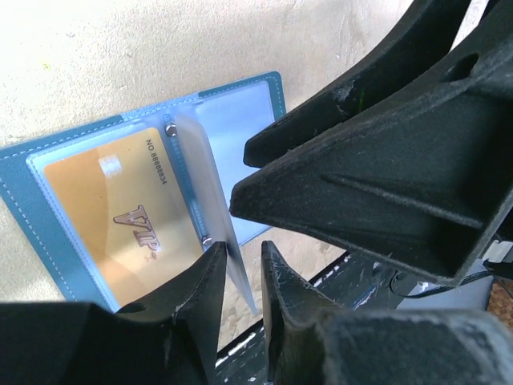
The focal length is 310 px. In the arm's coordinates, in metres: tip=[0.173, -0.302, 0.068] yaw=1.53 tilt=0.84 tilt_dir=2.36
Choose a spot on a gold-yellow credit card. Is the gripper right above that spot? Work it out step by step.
Gold-yellow credit card: pixel (120, 208)
Where the gripper would land: (209, 228)
Offset right in the picture ≈ -0.040 m
Offset up in the picture ≈ 0.013 m
Picture right, in the arm's axes = (cos(yaw), sin(yaw)) = (cos(1.53), sin(1.53)) = (0.041, 0.999)
Picture up, in the arm's axes = (-sin(yaw), cos(yaw)) = (-0.999, 0.041)
Move = offset right × picture right + offset up × picture up = -0.040 × (0.041, 0.999) + 0.013 × (-0.999, 0.041) = (-0.015, -0.039) m
Goal = tip + move = (0.173, -0.302) + (-0.015, -0.039) = (0.158, -0.341) m
Distance to move = √((-0.015)² + (-0.039)²) = 0.042 m
Lined up (within 0.02 m)? 0.042 ≥ 0.02, so no
